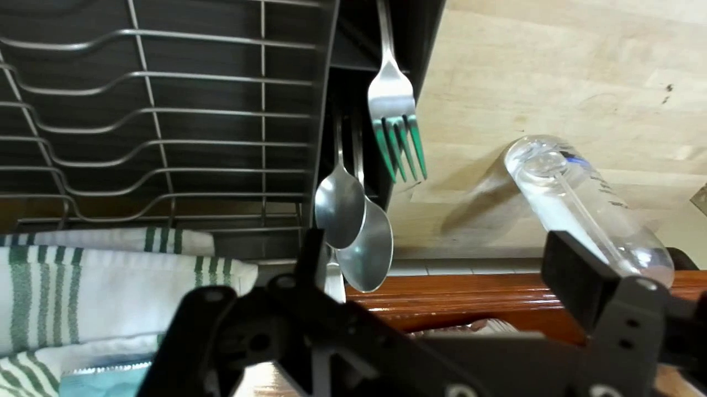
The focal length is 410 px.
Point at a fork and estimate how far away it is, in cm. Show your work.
Pixel: (391, 100)
Edge pixels: (368, 95), (412, 87)
Span in the image = √((412 - 368)² + (95 - 87)²) = 45 px
True span ≈ 2.5 cm
Depth = focal length × true span / span in the image = 410 × 2.5 / 45 = 22.8 cm
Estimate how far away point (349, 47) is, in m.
0.235
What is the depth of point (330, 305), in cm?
9.9
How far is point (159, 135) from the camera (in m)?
0.327
